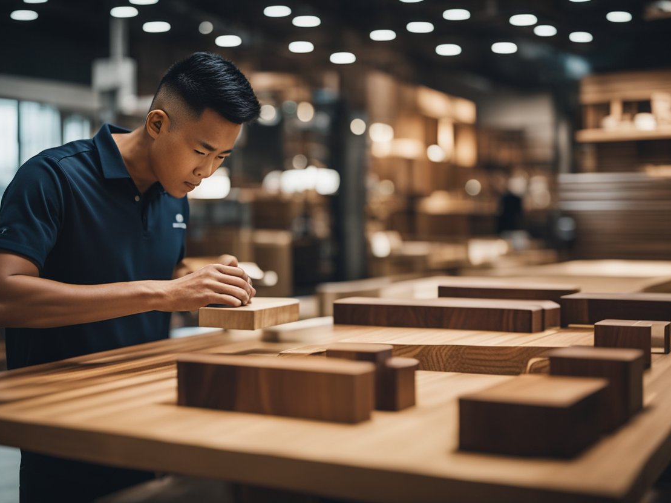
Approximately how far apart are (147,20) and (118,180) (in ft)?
13.4

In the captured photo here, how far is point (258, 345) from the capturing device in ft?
5.00

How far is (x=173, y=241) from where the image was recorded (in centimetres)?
191

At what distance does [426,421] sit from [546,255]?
6755mm

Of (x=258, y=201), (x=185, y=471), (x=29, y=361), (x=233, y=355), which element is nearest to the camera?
(x=185, y=471)

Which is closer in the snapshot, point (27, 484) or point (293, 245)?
point (27, 484)

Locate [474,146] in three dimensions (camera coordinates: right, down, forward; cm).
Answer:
(216, -164, 1205)

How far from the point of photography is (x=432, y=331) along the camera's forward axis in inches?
62.9

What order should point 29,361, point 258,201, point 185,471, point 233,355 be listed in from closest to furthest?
1. point 185,471
2. point 233,355
3. point 29,361
4. point 258,201

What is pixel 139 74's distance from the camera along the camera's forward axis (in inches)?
468

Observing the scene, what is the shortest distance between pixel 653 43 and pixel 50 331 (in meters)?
5.85

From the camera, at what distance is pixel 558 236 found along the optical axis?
659cm

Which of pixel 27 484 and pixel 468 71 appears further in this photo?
pixel 468 71

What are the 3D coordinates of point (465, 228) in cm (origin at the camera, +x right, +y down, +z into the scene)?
(180, -31, 1072)

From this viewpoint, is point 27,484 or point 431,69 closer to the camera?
point 27,484

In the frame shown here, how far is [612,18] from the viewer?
4686 mm

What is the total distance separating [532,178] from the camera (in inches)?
558

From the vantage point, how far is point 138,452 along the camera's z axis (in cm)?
87

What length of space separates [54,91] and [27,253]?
1180cm

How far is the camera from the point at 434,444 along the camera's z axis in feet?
2.78

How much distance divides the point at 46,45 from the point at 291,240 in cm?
532

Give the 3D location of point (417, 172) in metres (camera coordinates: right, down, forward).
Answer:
(1.09, -1.05, 10.25)

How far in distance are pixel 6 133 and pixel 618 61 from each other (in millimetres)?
9294
